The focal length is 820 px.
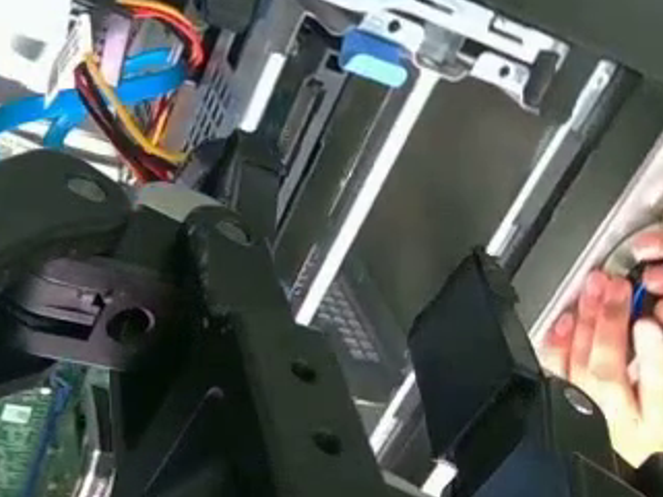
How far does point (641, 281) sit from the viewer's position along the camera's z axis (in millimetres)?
486

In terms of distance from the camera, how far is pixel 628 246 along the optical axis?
1.638ft

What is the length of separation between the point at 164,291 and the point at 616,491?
6.0 cm

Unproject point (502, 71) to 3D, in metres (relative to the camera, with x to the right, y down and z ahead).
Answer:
(0.045, -0.047, 0.221)

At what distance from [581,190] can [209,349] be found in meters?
0.16

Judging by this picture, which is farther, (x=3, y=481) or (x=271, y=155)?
(x=3, y=481)

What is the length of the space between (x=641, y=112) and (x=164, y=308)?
6.42 inches

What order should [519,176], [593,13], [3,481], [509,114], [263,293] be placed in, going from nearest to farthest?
[263,293] < [593,13] < [519,176] < [509,114] < [3,481]

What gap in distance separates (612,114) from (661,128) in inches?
0.66

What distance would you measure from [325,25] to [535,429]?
12.7 centimetres

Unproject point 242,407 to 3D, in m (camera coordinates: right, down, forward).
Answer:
(-0.009, 0.016, 0.082)

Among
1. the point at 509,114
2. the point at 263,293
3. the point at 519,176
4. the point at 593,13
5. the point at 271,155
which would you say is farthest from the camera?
the point at 509,114

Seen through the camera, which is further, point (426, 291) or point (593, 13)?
point (426, 291)

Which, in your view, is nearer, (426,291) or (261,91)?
(261,91)

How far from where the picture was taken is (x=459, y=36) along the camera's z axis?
21.8 centimetres

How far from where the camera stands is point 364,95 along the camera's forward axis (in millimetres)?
218

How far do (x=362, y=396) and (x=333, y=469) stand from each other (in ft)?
0.66

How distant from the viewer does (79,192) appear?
10.3 centimetres

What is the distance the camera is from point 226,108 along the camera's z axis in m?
0.24

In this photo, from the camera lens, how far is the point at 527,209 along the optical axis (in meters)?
0.24

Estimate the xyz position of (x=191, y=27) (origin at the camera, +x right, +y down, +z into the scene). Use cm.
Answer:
(-4.2, -6.6, 24.8)

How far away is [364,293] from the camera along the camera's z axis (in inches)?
13.08

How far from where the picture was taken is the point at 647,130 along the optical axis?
227 mm
